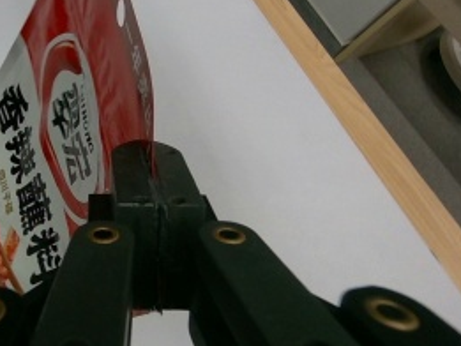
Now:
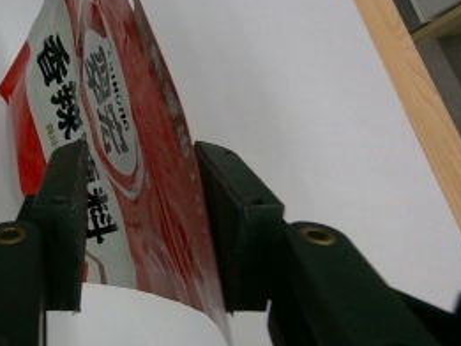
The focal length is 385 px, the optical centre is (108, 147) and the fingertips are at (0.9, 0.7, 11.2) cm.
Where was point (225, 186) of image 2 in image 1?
[155, 186]
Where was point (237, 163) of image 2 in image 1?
[177, 163]
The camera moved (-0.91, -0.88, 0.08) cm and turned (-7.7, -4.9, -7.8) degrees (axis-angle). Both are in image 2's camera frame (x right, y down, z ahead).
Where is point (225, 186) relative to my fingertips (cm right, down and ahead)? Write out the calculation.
In image 1: (155, 186)
Lens distortion: small
Corrected for the turn = (155, 186) rotated by (7.7, 4.9, 7.8) degrees = (186, 143)
Disparity in y = 143 - 186 = -43 px
Pixels from centre = 143 - 147 = -4 px
Depth = (focal length * move down - pixels from centre * move ahead) / disparity = (385 * (-0.88) - (-4) * 0.08) / (-43) = (-338.8 - (-0.32)) / (-43) = -338.48 / (-43) = 7.9 cm
Right of the camera = (x - centre x) * depth / focal length = (225 - 108) * 7.9 / 385 = 2.4 cm
Down from the camera = (y - centre y) * depth / focal length = (186 - 147) * 7.9 / 385 = 0.8 cm
From the fingertips = (right, down, depth) - fingertips = (2.4, 0.8, 7.9) - (0.9, 0.7, 11.2) = (1.5, 0.1, -3.3) cm
Would the fingertips close on that exact spot? maybe
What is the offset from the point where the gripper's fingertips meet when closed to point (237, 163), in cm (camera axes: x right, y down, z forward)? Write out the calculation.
In image 1: (177, 163)
Lens distortion: small
Corrected for the turn = (177, 163) rotated by (7.7, 4.9, 7.8) degrees = (212, 123)
Disparity in y = 123 - 163 = -40 px
Pixels from centre = 123 - 147 = -24 px
Depth = (focal length * move down - pixels from centre * move ahead) / disparity = (385 * (-0.88) - (-24) * 0.08) / (-40) = (-338.8 - (-1.92)) / (-40) = -336.88 / (-40) = 8.4 cm
Right of the camera = (x - centre x) * depth / focal length = (237 - 108) * 8.4 / 385 = 2.8 cm
Down from the camera = (y - centre y) * depth / focal length = (163 - 147) * 8.4 / 385 = 0.3 cm
From the fingertips = (right, down, depth) - fingertips = (2.8, 0.3, 8.4) - (0.9, 0.7, 11.2) = (1.9, -0.4, -2.8) cm
Would the fingertips close on that exact spot? maybe
